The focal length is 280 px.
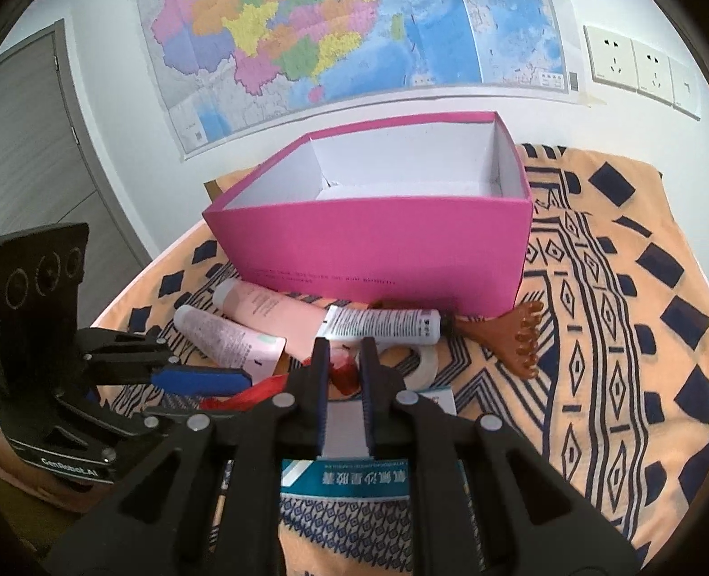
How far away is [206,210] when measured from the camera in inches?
9.98

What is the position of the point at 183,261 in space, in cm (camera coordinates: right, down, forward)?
(-30.0, -4.5, 42.0)

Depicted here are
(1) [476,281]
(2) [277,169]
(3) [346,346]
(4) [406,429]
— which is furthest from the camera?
(2) [277,169]

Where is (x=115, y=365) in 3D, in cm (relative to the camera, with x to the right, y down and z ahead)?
(-14.0, 4.8, 11.3)

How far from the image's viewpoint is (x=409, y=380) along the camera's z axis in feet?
0.57

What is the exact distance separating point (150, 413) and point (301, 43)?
0.52 meters

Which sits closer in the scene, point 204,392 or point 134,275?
point 204,392

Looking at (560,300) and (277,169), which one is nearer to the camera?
(560,300)

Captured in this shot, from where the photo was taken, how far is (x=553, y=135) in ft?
0.91

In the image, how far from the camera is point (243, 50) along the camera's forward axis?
0.35 metres

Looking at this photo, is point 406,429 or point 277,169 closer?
point 406,429

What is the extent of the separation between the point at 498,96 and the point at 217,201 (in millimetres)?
395

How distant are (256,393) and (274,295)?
5.25 inches

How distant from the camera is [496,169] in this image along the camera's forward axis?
12.68 inches

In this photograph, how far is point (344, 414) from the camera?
15.8cm

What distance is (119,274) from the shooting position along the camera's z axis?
104.2 centimetres

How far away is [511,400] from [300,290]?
0.21m

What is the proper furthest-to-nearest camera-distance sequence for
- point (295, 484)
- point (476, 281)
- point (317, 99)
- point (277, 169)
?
point (317, 99) > point (277, 169) > point (476, 281) > point (295, 484)

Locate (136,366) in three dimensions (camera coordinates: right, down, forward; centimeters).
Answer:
(-12.8, 4.9, 12.2)

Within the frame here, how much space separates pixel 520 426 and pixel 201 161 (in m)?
0.84

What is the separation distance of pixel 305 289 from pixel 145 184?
1.08 m

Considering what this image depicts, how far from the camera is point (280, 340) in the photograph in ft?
0.71

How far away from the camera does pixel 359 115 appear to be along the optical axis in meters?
0.40
